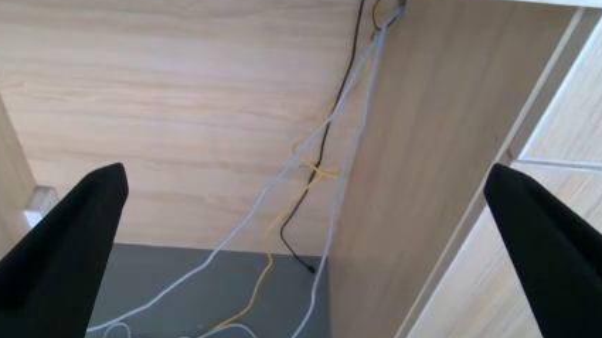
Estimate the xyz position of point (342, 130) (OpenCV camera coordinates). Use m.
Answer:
(0.084, -0.075, 0.975)

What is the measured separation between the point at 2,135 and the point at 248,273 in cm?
64.2

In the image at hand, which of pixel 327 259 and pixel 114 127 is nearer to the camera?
pixel 114 127

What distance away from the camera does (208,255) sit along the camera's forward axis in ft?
4.06

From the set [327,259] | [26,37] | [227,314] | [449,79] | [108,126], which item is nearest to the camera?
[449,79]

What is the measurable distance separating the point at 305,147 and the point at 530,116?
0.66 metres

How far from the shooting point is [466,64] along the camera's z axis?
503 millimetres

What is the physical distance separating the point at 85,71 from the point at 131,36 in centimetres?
12.7

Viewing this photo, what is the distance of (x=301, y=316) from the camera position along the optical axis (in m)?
1.15

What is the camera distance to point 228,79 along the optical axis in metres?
0.91

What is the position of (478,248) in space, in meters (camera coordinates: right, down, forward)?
(0.173, 0.078, 0.470)

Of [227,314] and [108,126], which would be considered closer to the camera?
[108,126]

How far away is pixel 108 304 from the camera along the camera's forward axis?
1.12 m

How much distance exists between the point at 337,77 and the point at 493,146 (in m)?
0.51

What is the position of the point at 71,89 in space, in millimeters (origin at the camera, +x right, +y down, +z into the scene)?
(-451, -155, 928)

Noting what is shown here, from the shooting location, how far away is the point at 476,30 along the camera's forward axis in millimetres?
487

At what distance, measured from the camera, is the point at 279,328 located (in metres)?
1.12

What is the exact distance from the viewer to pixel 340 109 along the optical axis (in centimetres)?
94.2

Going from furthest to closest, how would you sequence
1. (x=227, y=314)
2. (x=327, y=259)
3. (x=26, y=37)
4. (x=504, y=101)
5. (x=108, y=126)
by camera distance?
(x=327, y=259)
(x=227, y=314)
(x=108, y=126)
(x=26, y=37)
(x=504, y=101)

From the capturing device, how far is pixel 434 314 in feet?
1.85

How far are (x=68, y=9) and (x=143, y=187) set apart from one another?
43.3cm

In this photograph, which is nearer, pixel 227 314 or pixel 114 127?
pixel 114 127

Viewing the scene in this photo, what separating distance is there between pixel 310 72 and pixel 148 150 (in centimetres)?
40.1
